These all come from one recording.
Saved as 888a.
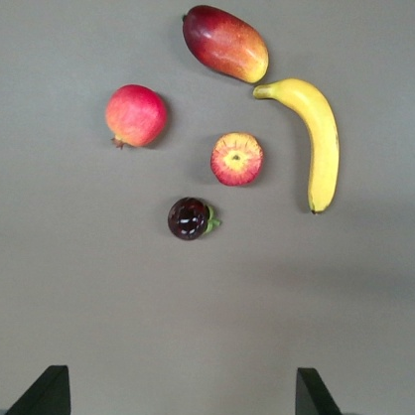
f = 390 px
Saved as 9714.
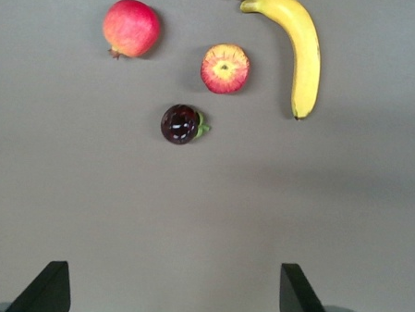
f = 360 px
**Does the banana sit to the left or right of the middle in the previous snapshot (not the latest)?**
right

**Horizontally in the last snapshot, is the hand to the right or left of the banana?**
left

